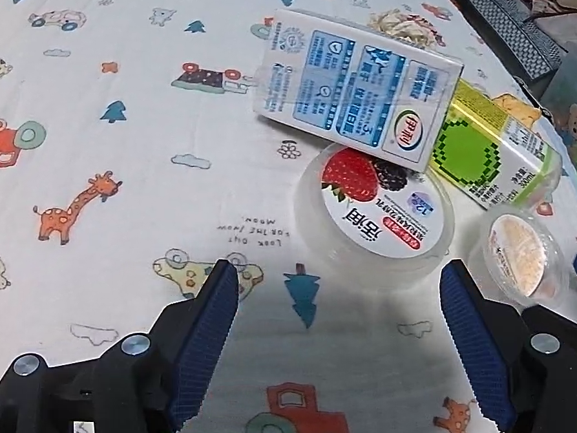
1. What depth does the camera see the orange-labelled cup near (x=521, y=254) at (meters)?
0.219 m.
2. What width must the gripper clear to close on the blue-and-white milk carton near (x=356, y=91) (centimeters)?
6.4 cm.
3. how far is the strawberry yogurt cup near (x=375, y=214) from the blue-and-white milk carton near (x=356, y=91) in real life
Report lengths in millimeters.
66 mm.
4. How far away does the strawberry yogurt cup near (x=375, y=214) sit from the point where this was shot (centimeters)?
20.7 cm.
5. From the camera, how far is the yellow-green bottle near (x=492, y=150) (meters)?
0.235 m.
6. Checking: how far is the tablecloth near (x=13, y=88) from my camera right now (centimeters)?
19.3 cm.
